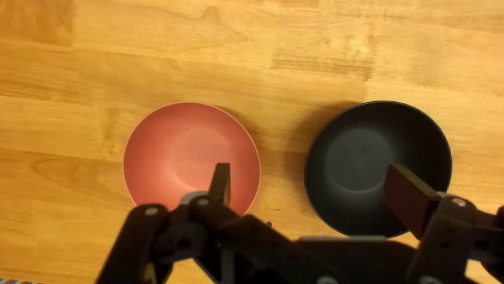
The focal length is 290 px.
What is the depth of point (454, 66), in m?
0.375
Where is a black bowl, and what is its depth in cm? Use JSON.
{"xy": [360, 157], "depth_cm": 40.2}
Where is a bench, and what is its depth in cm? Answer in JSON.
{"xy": [220, 59], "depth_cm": 38.6}
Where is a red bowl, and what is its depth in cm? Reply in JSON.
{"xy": [185, 148], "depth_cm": 41.2}
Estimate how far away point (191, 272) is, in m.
0.455
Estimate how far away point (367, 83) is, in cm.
38.4
